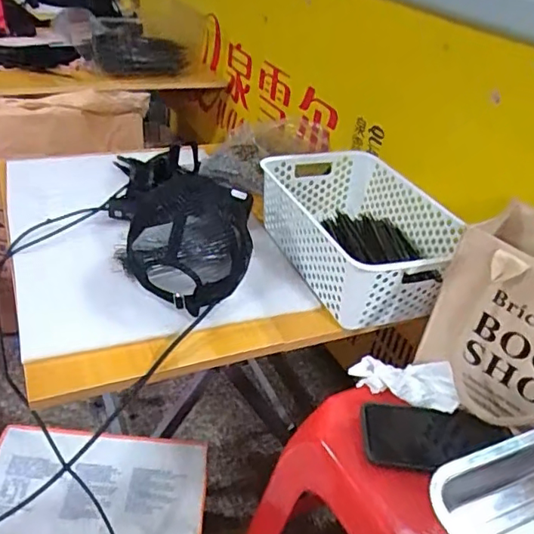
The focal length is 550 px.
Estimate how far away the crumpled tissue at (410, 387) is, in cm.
66.9
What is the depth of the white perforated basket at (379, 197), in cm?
80.5
